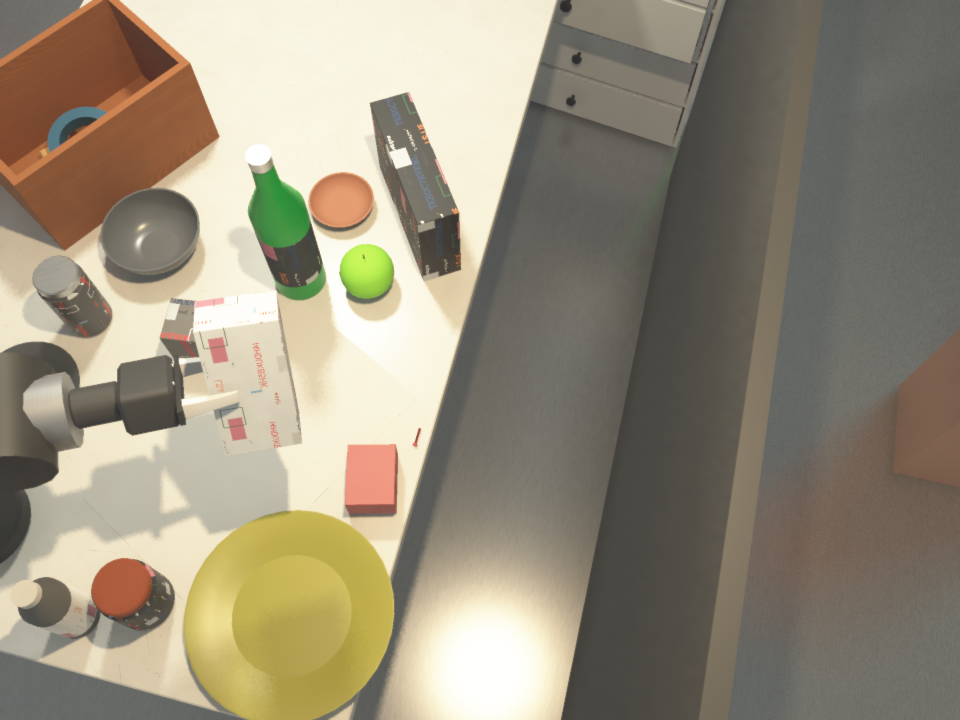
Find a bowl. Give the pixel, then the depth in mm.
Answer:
(151, 231), 1432 mm

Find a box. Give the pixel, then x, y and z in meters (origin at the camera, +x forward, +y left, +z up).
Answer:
(248, 369), at (0.983, 0.242, -0.010)

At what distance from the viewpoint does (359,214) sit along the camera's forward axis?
4.739ft

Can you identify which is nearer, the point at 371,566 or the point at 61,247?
the point at 371,566

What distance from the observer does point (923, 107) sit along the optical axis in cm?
271.2

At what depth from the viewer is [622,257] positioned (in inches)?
98.54

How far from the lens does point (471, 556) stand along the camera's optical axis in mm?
2172

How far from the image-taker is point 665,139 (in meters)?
2.622

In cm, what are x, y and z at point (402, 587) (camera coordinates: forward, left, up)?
(214.2, 17.7, -51.9)

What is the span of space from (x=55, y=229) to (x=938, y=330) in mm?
2084

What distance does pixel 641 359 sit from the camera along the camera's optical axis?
208.3 cm

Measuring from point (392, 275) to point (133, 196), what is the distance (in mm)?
414

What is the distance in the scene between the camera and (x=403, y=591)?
2.138m

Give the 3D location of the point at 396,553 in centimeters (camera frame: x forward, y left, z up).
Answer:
(123.5, 11.0, -25.5)

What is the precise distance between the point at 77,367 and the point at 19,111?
1.389 feet

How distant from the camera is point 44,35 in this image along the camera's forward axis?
1.377 metres

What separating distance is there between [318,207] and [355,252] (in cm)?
15.1

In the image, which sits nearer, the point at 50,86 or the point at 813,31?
the point at 813,31

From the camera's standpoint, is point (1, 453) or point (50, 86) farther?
point (50, 86)
